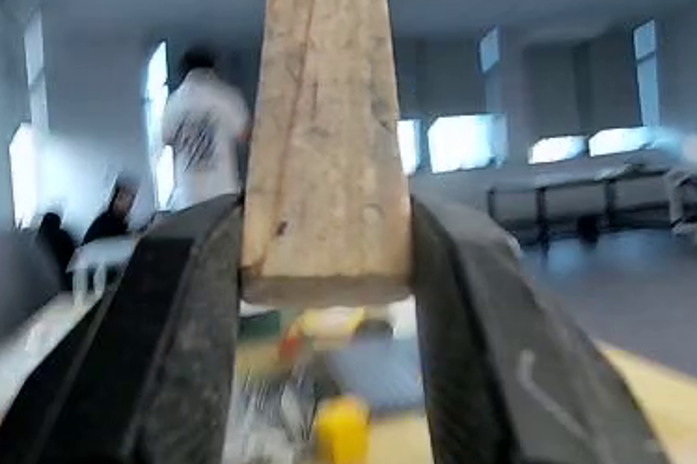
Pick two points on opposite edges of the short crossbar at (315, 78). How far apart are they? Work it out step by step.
True size: about 2.8 cm
Edge pixels: (259, 78), (396, 78)
Size in pixels = 396 - 259 = 137 px
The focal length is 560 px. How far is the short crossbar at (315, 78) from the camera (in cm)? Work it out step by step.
Distance from the camera = focal length * true size / size in pixels = 560 * 2.8 / 137 = 11.4 cm
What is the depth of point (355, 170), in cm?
10.2
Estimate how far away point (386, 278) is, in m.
0.09
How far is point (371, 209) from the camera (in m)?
0.10
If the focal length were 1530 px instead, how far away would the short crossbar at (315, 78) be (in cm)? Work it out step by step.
Distance from the camera = focal length * true size / size in pixels = 1530 * 2.8 / 137 = 31.3 cm
